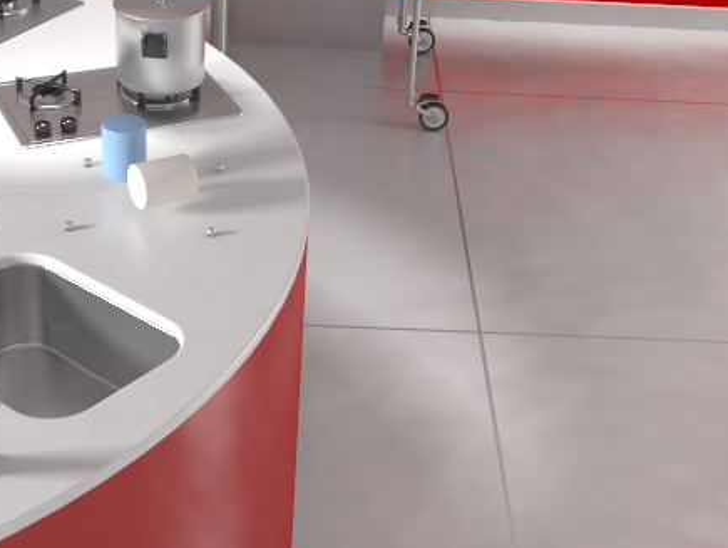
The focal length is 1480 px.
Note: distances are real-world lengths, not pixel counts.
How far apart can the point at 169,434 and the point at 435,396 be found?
64.0 inches

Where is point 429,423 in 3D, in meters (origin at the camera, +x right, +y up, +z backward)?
(0.16, -0.36, -3.61)

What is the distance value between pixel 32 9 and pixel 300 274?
46.9 inches

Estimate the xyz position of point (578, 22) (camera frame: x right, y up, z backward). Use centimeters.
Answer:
(85, 99, -583)

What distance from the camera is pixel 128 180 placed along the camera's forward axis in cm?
261

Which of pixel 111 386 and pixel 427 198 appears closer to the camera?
pixel 111 386

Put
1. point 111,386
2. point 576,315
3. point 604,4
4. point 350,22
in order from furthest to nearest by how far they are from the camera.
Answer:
point 604,4 > point 350,22 > point 576,315 > point 111,386

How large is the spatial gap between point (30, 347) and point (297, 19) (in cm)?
306

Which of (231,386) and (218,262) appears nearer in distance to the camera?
(231,386)

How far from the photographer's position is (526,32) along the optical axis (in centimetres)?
573

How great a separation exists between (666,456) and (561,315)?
24.0 inches

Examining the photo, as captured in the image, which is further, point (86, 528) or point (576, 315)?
point (576, 315)

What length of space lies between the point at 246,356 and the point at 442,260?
1.99 meters

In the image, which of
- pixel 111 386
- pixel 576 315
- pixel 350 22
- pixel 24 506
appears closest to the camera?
pixel 24 506

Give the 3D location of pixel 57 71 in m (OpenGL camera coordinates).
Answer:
(-0.65, 0.43, -3.10)

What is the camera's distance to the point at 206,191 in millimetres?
2706

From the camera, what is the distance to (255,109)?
3.01m

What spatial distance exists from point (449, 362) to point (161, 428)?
178cm

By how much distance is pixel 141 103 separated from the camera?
2961mm

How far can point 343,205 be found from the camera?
177 inches

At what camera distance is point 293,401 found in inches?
107

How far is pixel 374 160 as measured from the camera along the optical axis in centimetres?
475

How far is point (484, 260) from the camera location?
426 cm
